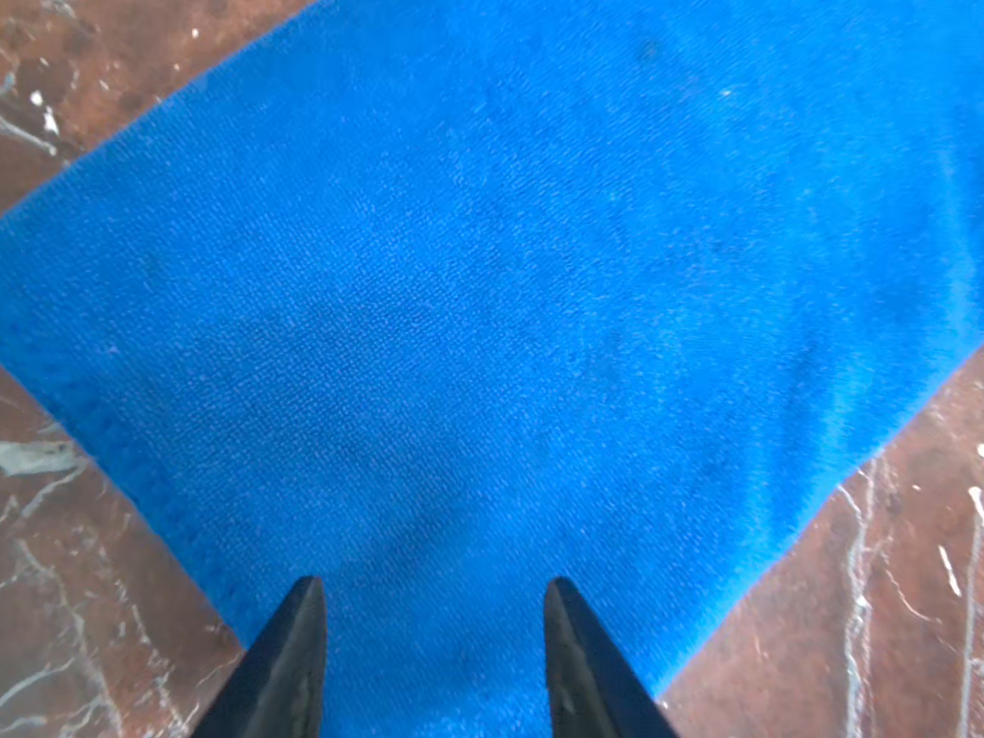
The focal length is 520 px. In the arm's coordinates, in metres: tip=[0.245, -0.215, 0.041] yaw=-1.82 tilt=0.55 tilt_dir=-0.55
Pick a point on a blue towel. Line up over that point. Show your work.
Blue towel: pixel (497, 300)
Going straight down, the gripper lands at: (412, 561)
Error right in the picture: about 0.020 m
Error up in the picture: about 0.056 m
Picture right, in the arm's axes = (cos(yaw), sin(yaw)) = (cos(-1.82), sin(-1.82)) = (-0.247, -0.969)
Picture up, in the arm's axes = (-sin(yaw), cos(yaw)) = (0.969, -0.247)
Move = error right * picture right + error up * picture up = 0.020 * (-0.247, -0.969) + 0.056 * (0.969, -0.247) = (0.049, -0.033) m
Target = tip + move = (0.245, -0.215) + (0.049, -0.033) = (0.294, -0.248) m
Distance to move = sqrt(0.049^2 + (-0.033)^2) = 0.059 m
Lined up before moving (within 0.02 m)? 0.059 >= 0.02, so no
